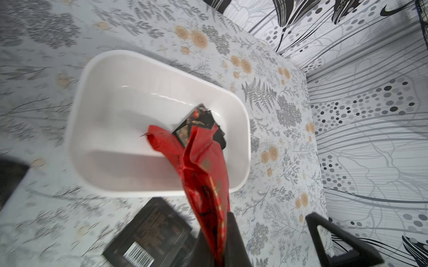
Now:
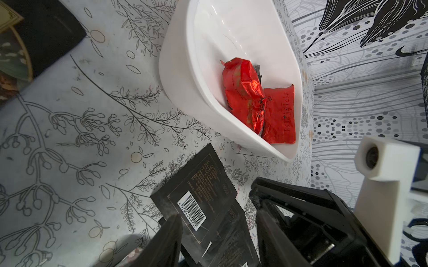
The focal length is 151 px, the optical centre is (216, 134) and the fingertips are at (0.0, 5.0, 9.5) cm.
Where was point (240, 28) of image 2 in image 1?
[160, 87]
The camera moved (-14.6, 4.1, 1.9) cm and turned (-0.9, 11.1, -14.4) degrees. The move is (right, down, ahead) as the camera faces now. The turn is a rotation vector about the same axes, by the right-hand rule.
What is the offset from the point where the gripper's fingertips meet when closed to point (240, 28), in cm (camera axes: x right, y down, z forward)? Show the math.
Match in image 1: (160, 87)
Lens distortion: small
Corrected for the turn = (160, 87) rotated by (0.9, -11.1, 14.4) degrees = (139, 62)
Disparity in x = 139 − 240 = -101 px
Pixels from centre = 139 − 216 = -77 px
Depth = (focal length × move right − pixels from centre × move ahead) / disparity = (151 × (-14.6) − (-77) × 1.9) / (-101) = (-2204.6 − (-146.3)) / (-101) = -2058.3 / (-101) = 20.4 cm
Right of the camera ≈ 3.3 cm
Down from the camera ≈ -13.5 cm
Offset = (right, down, depth) − fingertips = (3.3, -13.5, 20.4) − (0.0, 5.0, 9.5) = (3.3, -18.5, 10.9) cm
Between the fingers? no
